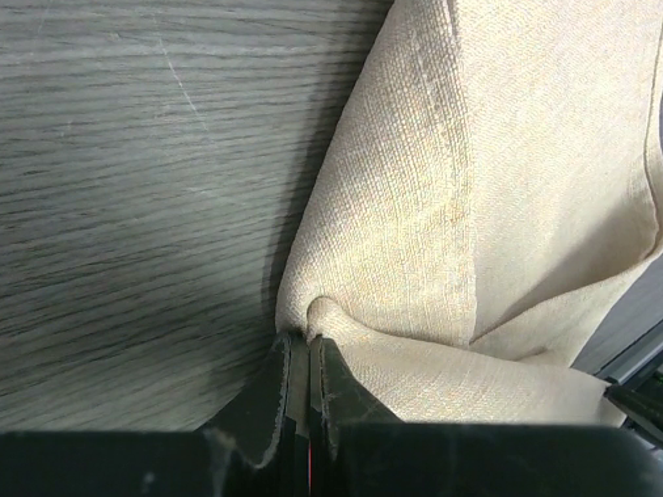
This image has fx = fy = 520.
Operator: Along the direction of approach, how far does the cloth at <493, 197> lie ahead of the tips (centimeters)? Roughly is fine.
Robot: 6 centimeters in the pointing direction.
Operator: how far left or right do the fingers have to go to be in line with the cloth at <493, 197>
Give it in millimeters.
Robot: It's 67 millimeters right.
